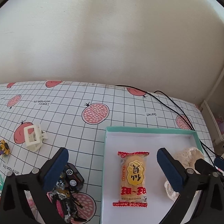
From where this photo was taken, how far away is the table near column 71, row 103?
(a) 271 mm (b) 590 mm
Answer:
(a) 271 mm
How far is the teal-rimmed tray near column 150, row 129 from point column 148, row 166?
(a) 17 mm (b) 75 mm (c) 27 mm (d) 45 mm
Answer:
(b) 75 mm
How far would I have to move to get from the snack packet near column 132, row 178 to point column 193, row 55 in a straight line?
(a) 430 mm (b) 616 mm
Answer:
(a) 430 mm
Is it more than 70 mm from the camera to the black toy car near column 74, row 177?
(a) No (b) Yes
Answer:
(b) Yes
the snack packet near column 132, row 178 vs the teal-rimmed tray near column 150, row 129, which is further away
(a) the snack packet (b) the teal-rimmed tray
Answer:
(b) the teal-rimmed tray
